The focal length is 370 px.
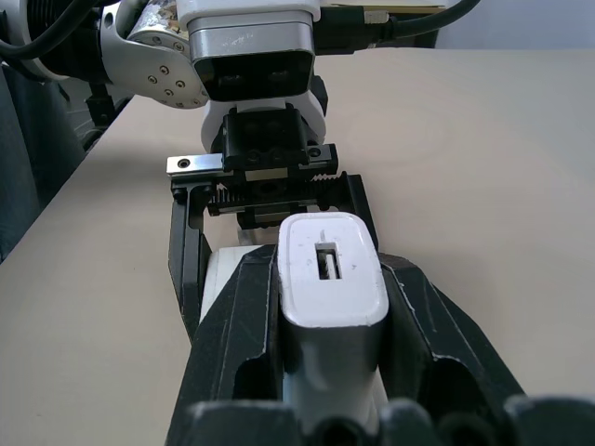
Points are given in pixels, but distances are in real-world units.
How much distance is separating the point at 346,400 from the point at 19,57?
17.6cm

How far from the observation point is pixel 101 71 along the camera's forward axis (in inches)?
8.90

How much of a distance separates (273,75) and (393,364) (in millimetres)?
110

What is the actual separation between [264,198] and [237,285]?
113 mm

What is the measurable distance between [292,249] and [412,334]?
3.3 centimetres

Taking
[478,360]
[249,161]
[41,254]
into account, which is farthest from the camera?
[41,254]

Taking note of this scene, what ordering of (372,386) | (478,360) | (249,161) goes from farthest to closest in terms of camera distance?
(249,161), (372,386), (478,360)

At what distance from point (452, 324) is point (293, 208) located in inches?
4.96

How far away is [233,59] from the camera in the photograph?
0.401 feet

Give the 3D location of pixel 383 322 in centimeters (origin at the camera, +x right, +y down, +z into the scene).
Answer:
(1.8, 1.9, 7.1)

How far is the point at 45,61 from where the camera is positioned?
221 millimetres

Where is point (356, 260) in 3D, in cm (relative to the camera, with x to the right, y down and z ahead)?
(1.4, 0.8, 8.2)

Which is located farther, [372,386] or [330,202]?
[330,202]

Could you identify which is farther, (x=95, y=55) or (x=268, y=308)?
(x=95, y=55)

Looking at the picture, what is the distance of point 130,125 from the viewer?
36.4 cm

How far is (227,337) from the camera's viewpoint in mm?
61

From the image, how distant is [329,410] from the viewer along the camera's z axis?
83mm

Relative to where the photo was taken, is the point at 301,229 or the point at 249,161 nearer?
the point at 301,229

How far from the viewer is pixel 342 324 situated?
0.068 meters

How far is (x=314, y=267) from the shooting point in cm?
8.0

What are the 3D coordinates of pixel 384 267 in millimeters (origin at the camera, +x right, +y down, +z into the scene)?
(21, 10, 82)

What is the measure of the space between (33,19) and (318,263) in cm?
23.0

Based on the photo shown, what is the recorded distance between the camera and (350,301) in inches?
2.84
